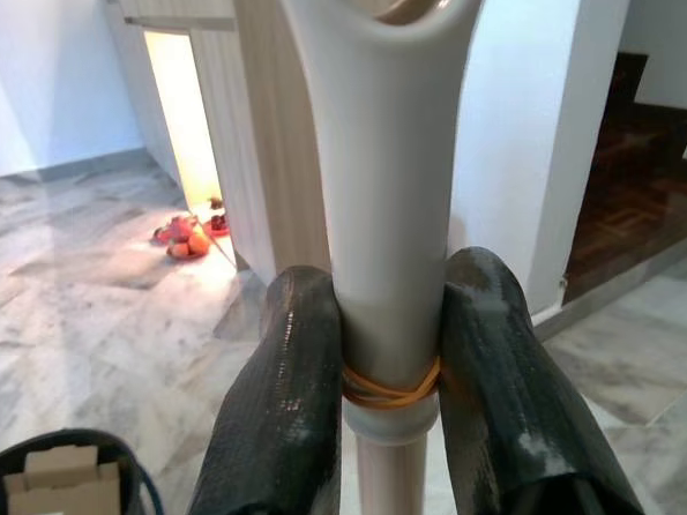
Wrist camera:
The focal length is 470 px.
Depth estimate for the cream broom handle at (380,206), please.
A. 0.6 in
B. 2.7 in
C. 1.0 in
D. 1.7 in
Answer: B
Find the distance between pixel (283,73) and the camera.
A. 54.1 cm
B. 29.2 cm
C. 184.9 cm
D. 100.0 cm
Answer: D
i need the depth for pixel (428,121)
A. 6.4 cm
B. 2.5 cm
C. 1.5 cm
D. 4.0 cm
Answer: A
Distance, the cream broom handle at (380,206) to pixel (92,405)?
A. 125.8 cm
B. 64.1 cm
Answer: A
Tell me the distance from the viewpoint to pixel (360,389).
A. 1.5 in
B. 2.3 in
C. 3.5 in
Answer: C
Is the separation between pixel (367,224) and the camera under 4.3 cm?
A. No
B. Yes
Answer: A
